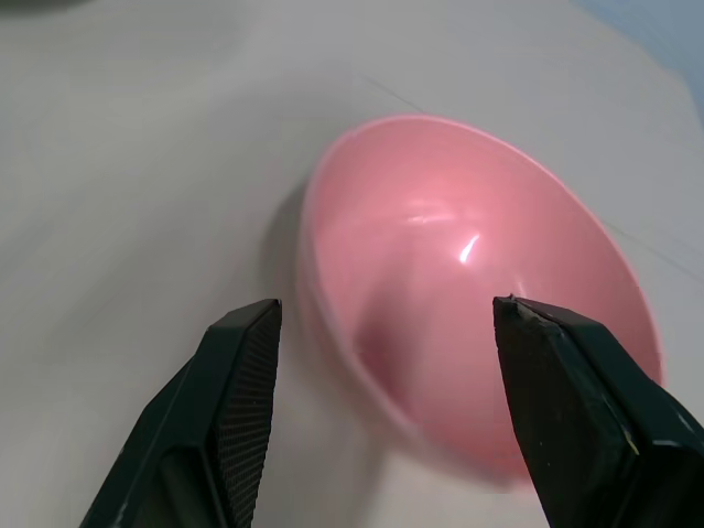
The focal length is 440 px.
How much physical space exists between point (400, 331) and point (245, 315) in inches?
4.07

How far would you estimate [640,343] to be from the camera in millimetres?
186

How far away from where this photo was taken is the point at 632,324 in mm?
192

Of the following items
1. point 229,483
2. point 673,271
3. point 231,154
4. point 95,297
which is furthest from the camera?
point 673,271

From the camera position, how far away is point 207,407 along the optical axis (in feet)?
0.204

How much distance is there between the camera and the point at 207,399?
2.49 inches

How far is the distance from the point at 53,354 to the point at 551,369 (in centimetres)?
14.2

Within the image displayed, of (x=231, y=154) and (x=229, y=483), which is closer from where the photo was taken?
(x=229, y=483)

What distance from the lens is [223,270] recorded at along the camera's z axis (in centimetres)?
17.0

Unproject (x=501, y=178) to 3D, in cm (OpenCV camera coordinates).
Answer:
(7.1, -4.1, 20.6)

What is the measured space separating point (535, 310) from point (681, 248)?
0.350 meters

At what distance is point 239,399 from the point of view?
68mm

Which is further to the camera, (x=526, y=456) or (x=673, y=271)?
(x=673, y=271)

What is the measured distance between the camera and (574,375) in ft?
0.217

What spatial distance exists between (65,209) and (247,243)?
0.067 meters

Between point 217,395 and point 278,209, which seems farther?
point 278,209

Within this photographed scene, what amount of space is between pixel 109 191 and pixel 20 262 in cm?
4.1

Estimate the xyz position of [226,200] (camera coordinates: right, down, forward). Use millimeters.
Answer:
(-54, -28, 187)

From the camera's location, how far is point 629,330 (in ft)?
0.626

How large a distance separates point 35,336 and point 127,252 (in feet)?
0.131

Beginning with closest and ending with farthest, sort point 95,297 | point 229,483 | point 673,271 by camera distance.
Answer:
point 229,483
point 95,297
point 673,271

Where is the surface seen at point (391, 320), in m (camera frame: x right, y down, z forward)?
(0.016, 0.023, 0.179)

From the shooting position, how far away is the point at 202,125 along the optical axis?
20.3cm
